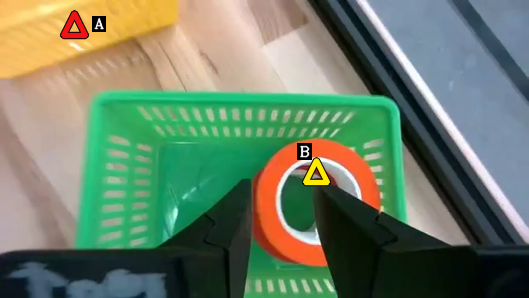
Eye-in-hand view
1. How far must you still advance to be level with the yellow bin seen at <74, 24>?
Around 7.3 cm to go.
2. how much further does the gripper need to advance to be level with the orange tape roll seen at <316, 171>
Estimated 4.3 cm.
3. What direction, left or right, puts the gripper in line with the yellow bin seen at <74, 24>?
left
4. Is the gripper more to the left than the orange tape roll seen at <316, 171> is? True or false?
true
